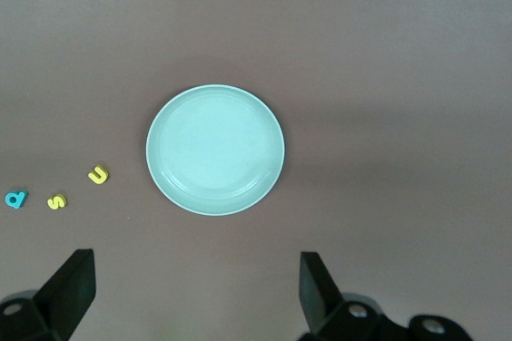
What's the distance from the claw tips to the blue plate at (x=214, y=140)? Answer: Approximately 35.9 centimeters.
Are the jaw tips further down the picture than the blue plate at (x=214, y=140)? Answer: Yes.
